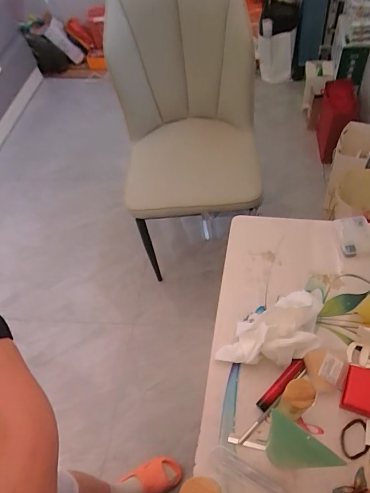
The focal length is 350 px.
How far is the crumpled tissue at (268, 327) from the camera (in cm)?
54.0
